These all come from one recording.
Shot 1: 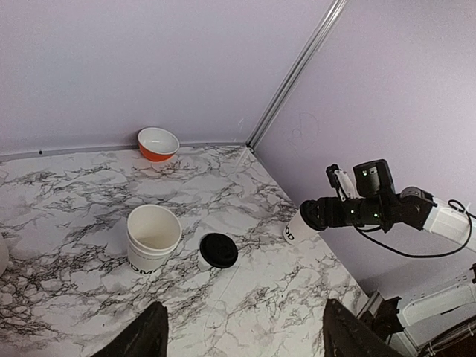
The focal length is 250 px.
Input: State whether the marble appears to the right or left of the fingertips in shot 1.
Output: left
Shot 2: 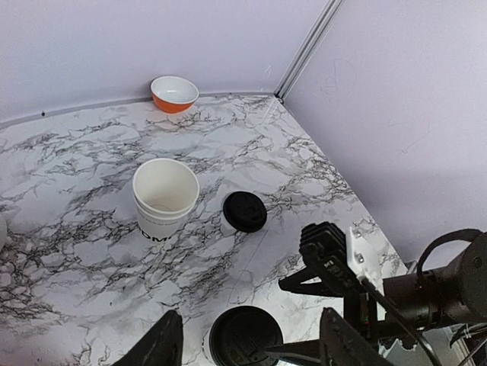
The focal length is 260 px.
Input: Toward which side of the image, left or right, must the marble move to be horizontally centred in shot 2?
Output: right
